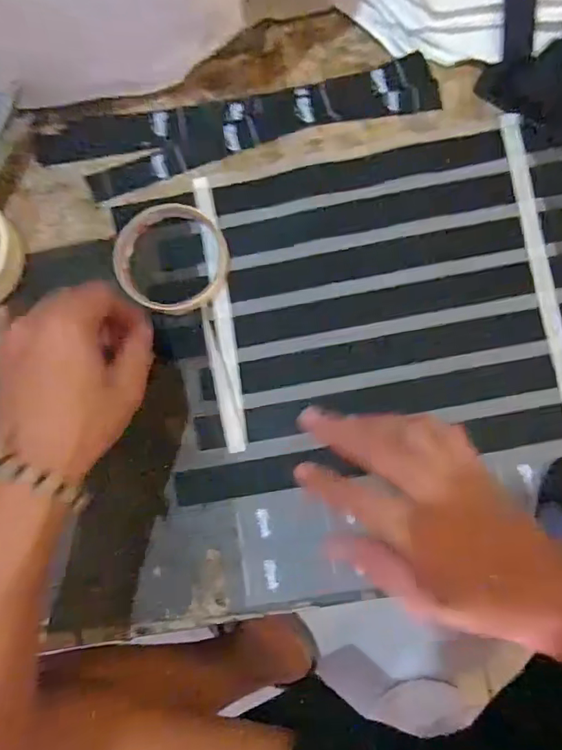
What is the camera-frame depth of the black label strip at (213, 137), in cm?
40.6
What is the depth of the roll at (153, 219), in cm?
39.1
